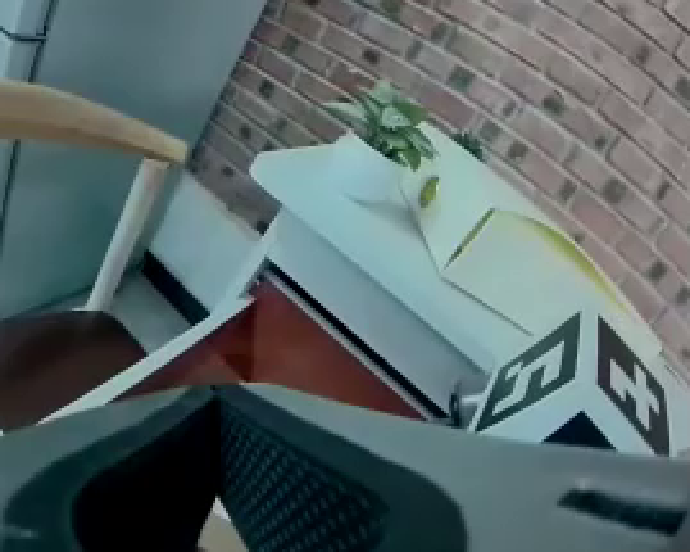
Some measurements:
Question: camera to the point at (21, 119) distance pls
Answer: about 22.5 centimeters

Question: I need to know which is nearer the camera, the point at (468, 47) or the point at (534, 353).
Answer: the point at (534, 353)

Question: Calculate the distance from the point at (352, 16) to the point at (388, 432).
Answer: about 87.1 centimeters

Question: Tell me the distance from the viewpoint to the point at (496, 355).
Answer: about 26.0 centimeters

Question: depth of the point at (388, 432)
Answer: about 9.7 centimeters

Question: Estimate depth: the point at (201, 273).
Answer: about 104.0 centimeters

Question: Estimate the real-world distance between the point at (496, 355) and the point at (21, 119).
Answer: about 40.1 centimeters

Question: I need the actual distance from the point at (534, 353) to the point at (201, 273), not the on-screen one.
Answer: about 98.3 centimeters

